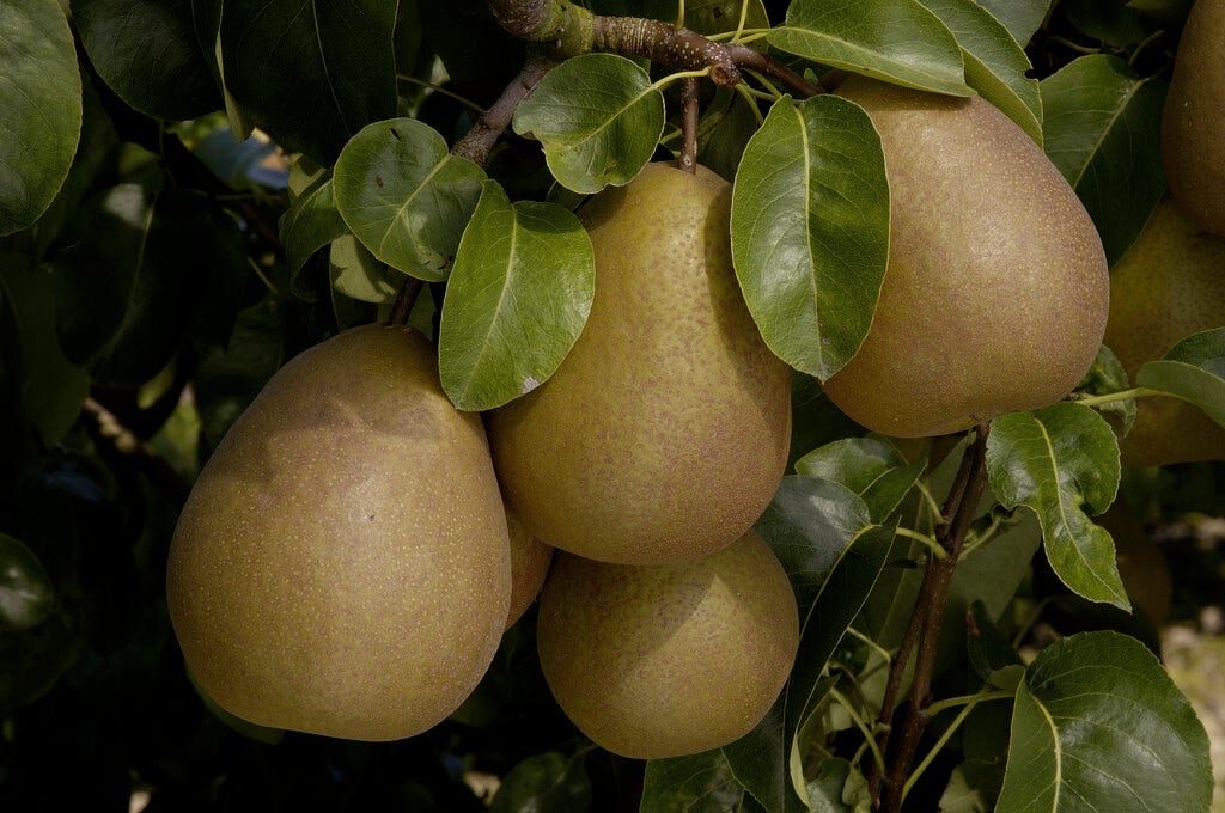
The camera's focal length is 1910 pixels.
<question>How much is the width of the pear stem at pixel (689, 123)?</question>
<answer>0.003 m</answer>
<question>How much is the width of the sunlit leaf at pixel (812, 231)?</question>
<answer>0.035 m</answer>
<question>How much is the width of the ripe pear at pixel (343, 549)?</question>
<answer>0.074 m</answer>
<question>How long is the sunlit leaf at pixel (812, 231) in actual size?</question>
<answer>0.062 m</answer>
